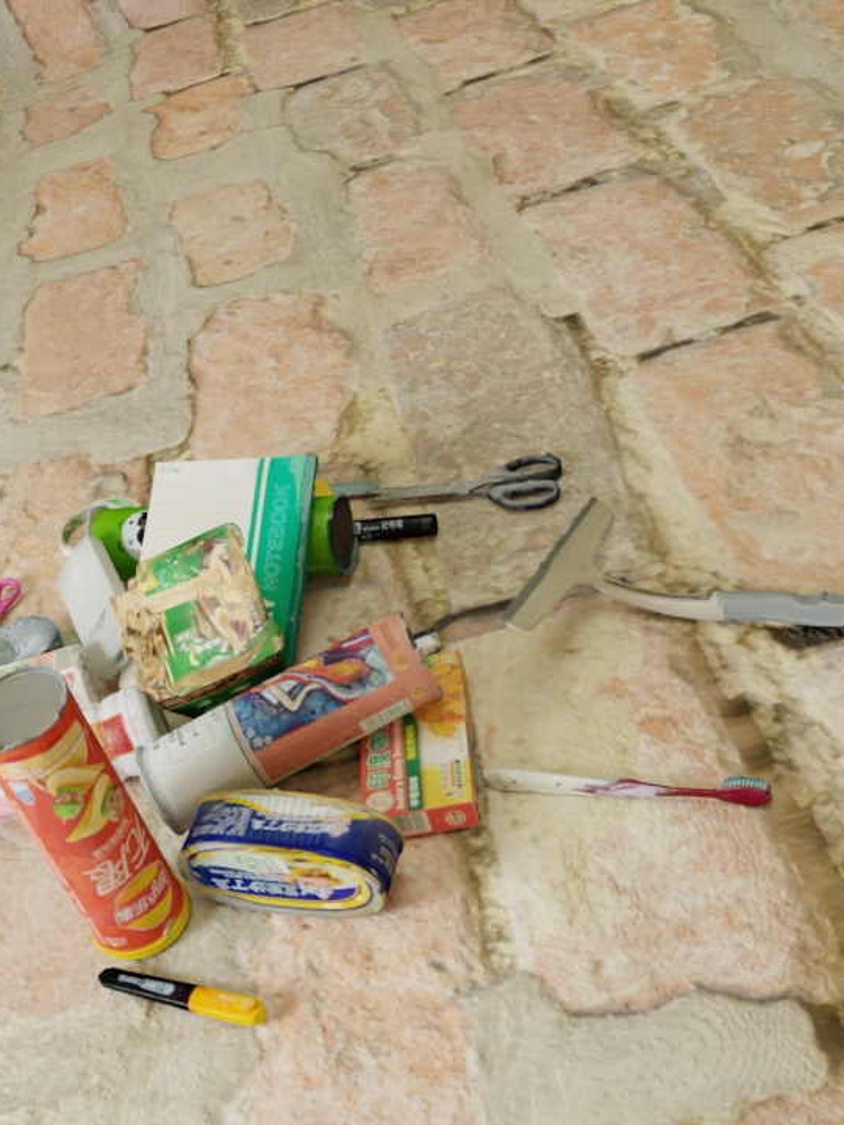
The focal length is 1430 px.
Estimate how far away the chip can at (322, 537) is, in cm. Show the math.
Opposite edges: (60, 533), (355, 528)
Physical size across the line of sight ≈ 25.8 cm
Size in the image = √((355 - 60)² + (533 - 528)²) = 295 px
Depth = focal length · physical size / size in the image = 1430 · 25.8 / 295 = 125.1 cm
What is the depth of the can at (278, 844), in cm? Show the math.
Opposite edges: (183, 839), (397, 867)
Physical size across the line of sight ≈ 14.2 cm
Size in the image = √((397 - 183)² + (867 - 839)²) = 216 px
Depth = focal length · physical size / size in the image = 1430 · 14.2 / 216 = 94.0 cm
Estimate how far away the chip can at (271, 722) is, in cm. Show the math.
Opposite edges: (148, 797), (418, 654)
Physical size across the line of sight ≈ 21.6 cm
Size in the image = √((418 - 148)² + (797 - 654)²) = 306 px
Depth = focal length · physical size / size in the image = 1430 · 21.6 / 306 = 100.9 cm
